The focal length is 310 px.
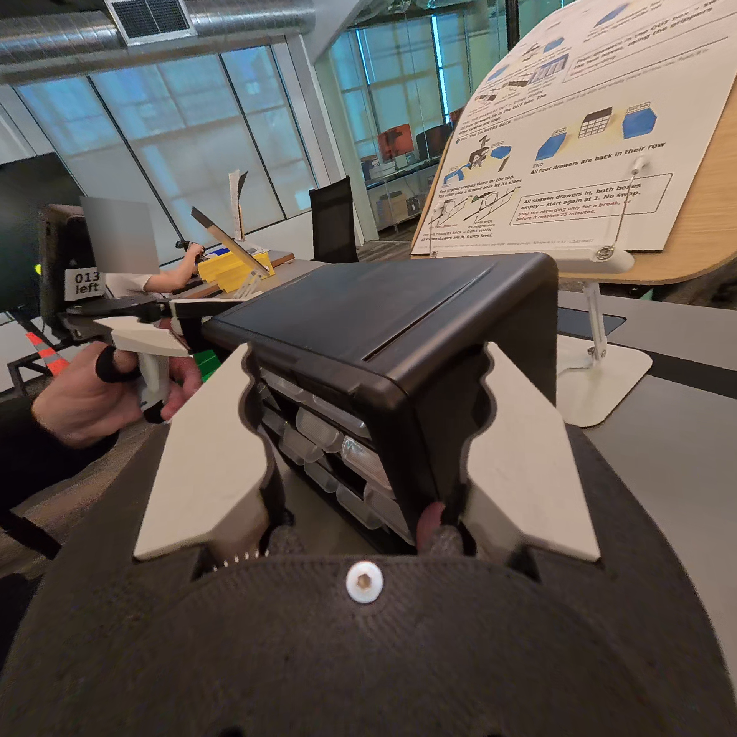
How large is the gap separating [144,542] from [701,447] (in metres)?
0.408

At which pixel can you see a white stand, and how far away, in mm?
(606, 378), 373 mm

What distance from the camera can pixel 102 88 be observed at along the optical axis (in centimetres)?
357.4

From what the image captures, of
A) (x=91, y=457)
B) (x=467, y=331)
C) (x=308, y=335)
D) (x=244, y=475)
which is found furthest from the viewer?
(x=91, y=457)

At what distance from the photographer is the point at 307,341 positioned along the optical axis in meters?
0.181

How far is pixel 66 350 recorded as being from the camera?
11.146 ft

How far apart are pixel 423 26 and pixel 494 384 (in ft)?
23.666

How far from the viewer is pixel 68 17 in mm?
2812

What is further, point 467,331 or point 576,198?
point 576,198

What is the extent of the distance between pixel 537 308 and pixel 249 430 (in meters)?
0.170

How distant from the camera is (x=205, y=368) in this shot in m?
0.642

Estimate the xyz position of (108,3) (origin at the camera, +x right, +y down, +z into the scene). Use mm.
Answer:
(-2362, -3314, 2809)

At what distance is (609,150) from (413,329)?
0.298 metres

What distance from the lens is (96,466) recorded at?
188.6cm

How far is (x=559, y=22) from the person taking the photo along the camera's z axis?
1.352 feet

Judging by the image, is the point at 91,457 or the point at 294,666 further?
the point at 91,457

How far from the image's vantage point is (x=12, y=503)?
1.011 ft

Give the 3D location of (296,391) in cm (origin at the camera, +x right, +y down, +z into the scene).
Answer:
(-4.6, 1.5, 19.9)

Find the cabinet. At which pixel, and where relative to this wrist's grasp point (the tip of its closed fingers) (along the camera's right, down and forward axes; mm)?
(378, 311), offset (6, -20, 35)

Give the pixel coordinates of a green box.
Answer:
[207,359]
